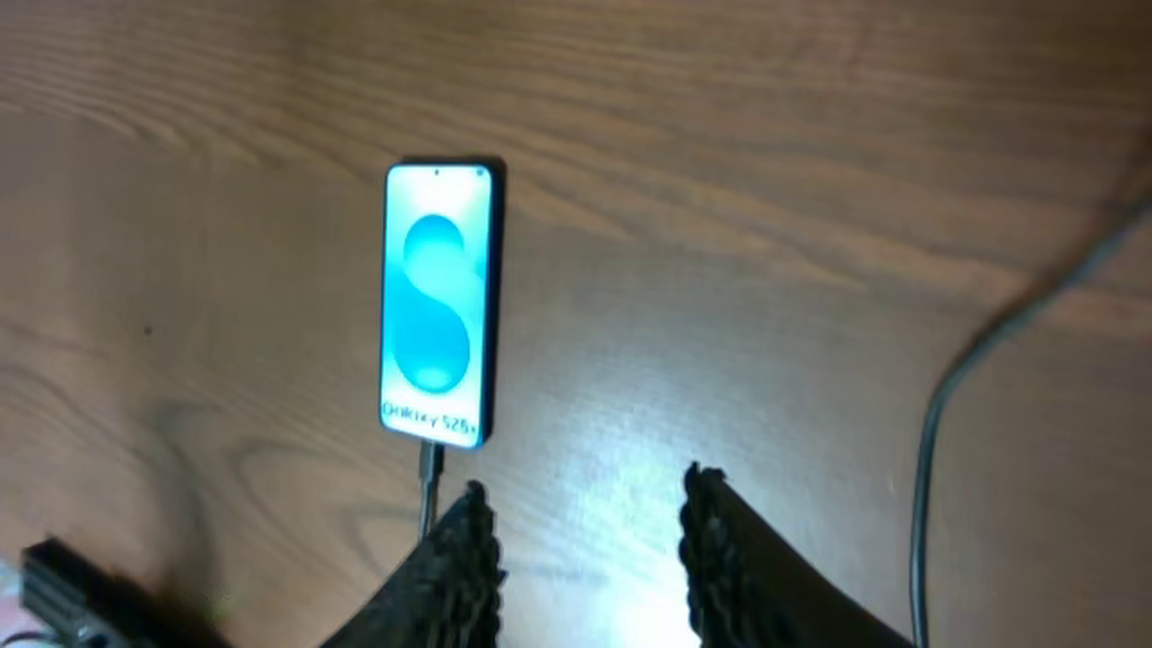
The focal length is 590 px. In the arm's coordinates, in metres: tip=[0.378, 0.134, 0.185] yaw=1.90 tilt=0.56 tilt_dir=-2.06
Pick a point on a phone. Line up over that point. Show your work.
Phone: pixel (441, 191)
Going straight down, the gripper lands at: (737, 388)
Gap right in the image ≈ -0.156 m
Gap up in the image ≈ 0.100 m
Image right, in the arm's axes = (cos(yaw), sin(yaw)) = (cos(1.90), sin(1.90)) = (-0.323, 0.946)
Image up, in the arm's axes = (-sin(yaw), cos(yaw)) = (-0.946, -0.323)
Move = gap right × image right + gap up × image up = -0.156 × (-0.323, 0.946) + 0.100 × (-0.946, -0.323) = (-0.044, -0.180) m
New position = tip + move = (0.378, 0.134) + (-0.044, -0.180) = (0.334, -0.046) m
Distance to move = √((-0.044)² + (-0.180)²) = 0.185 m
Lined up already (within 0.02 m)? 0.185 ≥ 0.02, so no
